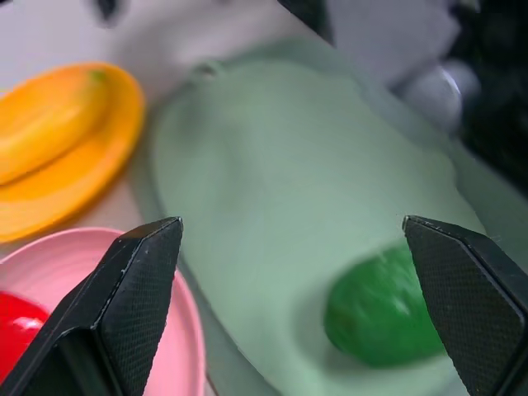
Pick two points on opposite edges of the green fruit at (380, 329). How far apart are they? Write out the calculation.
True size ≈ 4.5 cm
Edge pixels: (358, 264), (393, 365)
Size in pixels = √((393 - 358)² + (365 - 264)²) = 107 px
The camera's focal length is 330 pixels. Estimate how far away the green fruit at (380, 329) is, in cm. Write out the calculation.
Depth = focal length · true size / size in pixels = 330 · 4.5 / 107 = 13.9 cm
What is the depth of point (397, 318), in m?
0.131
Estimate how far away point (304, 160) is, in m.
0.238
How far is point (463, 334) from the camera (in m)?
0.072
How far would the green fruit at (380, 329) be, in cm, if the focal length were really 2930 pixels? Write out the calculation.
Depth = focal length · true size / size in pixels = 2930 · 4.5 / 107 = 123.2 cm
